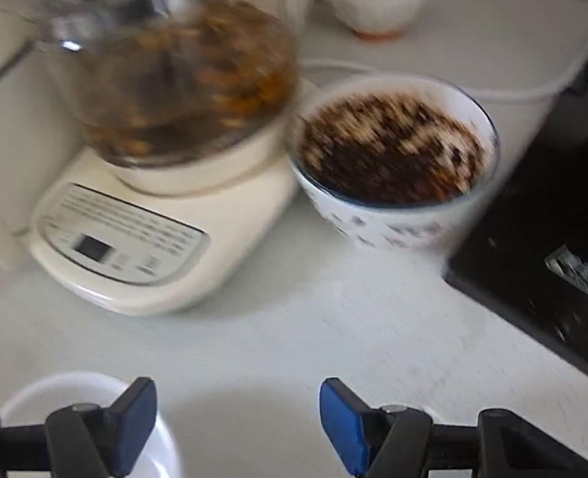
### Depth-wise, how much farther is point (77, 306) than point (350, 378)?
Just about 0.052m.

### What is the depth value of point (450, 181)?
It's about 0.289m away.

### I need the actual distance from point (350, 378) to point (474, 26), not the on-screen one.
approx 0.410m

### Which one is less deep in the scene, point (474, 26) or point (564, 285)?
Point (564, 285) is nearer the lens.

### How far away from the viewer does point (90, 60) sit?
Maybe 0.219m.

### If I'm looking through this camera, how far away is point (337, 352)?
About 0.249m from the camera.

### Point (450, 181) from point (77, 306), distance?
It's about 0.262m.

